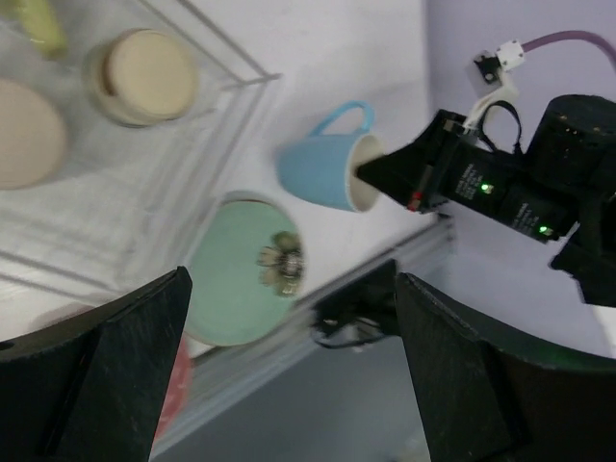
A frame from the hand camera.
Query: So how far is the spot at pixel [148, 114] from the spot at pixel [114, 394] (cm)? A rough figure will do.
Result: About 25 centimetres
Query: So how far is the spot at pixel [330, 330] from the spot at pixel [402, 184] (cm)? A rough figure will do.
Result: About 33 centimetres
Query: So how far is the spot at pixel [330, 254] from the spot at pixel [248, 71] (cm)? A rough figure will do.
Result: About 30 centimetres
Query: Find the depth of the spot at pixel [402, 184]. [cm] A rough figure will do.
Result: About 39 centimetres
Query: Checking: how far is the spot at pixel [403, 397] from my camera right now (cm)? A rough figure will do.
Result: About 84 centimetres
